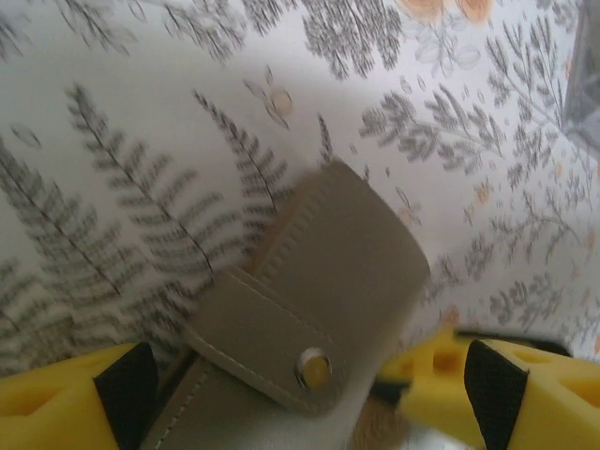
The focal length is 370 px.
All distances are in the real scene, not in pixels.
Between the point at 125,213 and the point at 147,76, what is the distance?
0.04m

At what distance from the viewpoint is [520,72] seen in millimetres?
203

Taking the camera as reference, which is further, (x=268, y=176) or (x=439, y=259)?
(x=439, y=259)

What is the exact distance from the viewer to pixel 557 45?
0.23 meters

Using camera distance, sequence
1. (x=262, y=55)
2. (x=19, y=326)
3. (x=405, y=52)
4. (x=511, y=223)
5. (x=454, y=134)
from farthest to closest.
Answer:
(x=511, y=223) → (x=454, y=134) → (x=405, y=52) → (x=262, y=55) → (x=19, y=326)

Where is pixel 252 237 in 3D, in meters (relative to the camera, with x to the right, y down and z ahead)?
(-0.016, 0.004, 0.114)

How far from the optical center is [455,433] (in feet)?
0.47

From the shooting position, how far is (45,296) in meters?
0.08

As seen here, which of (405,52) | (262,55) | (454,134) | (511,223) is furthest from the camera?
(511,223)

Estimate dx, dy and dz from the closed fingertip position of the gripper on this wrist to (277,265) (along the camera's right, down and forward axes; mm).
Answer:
(-9, -24, 4)

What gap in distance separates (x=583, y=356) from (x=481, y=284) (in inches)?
7.72

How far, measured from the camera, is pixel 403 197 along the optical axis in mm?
154

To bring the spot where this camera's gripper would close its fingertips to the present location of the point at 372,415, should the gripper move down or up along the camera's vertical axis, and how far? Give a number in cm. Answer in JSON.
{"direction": "down", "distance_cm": 4.7}

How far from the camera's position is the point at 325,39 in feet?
0.41

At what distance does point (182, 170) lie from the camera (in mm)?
100

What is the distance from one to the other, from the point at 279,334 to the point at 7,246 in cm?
6.5

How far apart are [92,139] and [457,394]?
13.5 centimetres

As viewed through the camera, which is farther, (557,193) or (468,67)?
(557,193)

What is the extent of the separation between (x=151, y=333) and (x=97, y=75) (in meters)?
0.07

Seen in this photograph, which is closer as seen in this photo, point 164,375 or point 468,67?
point 164,375

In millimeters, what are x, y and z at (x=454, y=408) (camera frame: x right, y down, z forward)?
(54, 66, 130)

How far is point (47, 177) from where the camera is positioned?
8.2 centimetres

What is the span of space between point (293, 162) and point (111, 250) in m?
0.06

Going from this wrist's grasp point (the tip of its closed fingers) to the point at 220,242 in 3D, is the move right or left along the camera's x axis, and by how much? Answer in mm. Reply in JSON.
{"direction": "left", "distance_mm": 26}

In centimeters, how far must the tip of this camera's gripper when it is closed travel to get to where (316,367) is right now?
0.7

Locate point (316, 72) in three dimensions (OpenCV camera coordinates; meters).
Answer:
(0.004, -0.051, 0.123)

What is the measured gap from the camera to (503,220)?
0.676 ft
